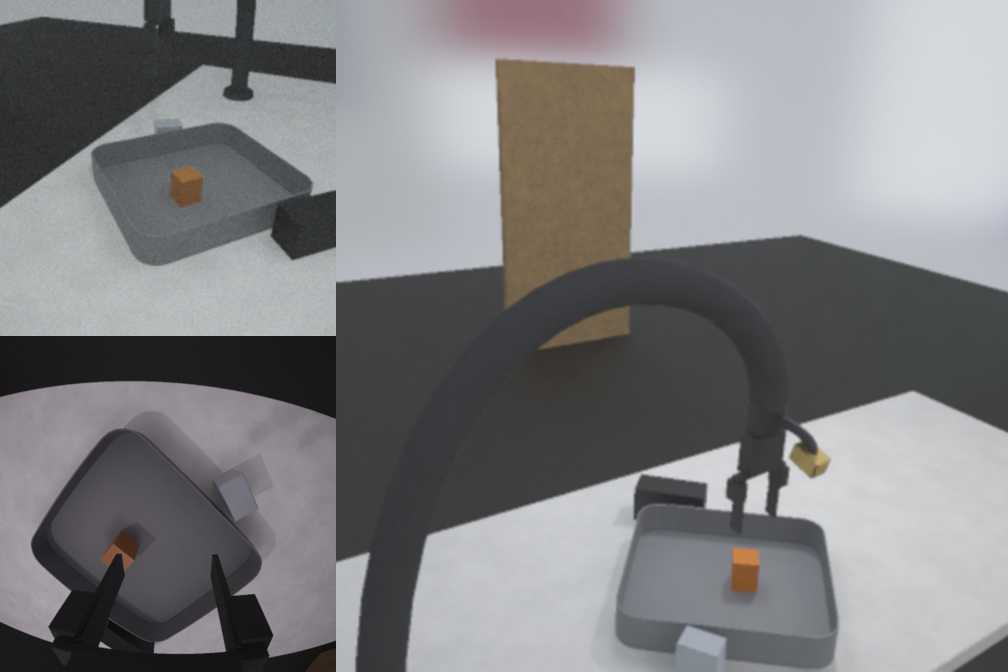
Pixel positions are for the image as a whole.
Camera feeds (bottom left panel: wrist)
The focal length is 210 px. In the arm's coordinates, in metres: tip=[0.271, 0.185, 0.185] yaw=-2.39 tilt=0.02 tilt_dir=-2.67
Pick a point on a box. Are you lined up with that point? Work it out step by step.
Box: at (124, 640)
Where the gripper would land: (171, 497)
Error right in the picture ~ -0.098 m
Error up in the picture ~ -0.269 m
Picture right, in the arm's axes = (cos(yaw), sin(yaw)) = (cos(-2.39), sin(-2.39)) = (-0.731, -0.683)
Picture up, in the arm's axes = (-sin(yaw), cos(yaw)) = (0.683, -0.731)
Move = error right * picture right + error up * picture up = -0.098 * (-0.731, -0.683) + (-0.269) * (0.683, -0.731) = (-0.112, 0.264) m
Goal = tip + move = (0.271, 0.185) + (-0.112, 0.264) = (0.159, 0.449) m
Distance to move = sqrt((-0.112)**2 + 0.264**2) = 0.287 m
Lined up (within 0.02 m)? 0.287 >= 0.02, so no
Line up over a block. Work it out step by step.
Block: at (235, 493)
Where the gripper would land: (171, 497)
Error right in the picture ~ 0.084 m
Error up in the picture ~ 0.018 m
Picture right, in the arm's axes = (cos(yaw), sin(yaw)) = (cos(-2.39), sin(-2.39)) = (-0.731, -0.683)
Picture up, in the arm's axes = (-sin(yaw), cos(yaw)) = (0.683, -0.731)
Move = error right * picture right + error up * picture up = 0.084 * (-0.731, -0.683) + 0.018 * (0.683, -0.731) = (-0.049, -0.071) m
Goal = tip + move = (0.271, 0.185) + (-0.049, -0.071) = (0.222, 0.114) m
Distance to move = sqrt((-0.049)**2 + (-0.071)**2) = 0.086 m
Lined up already (within 0.02 m)? 0.086 >= 0.02, so no
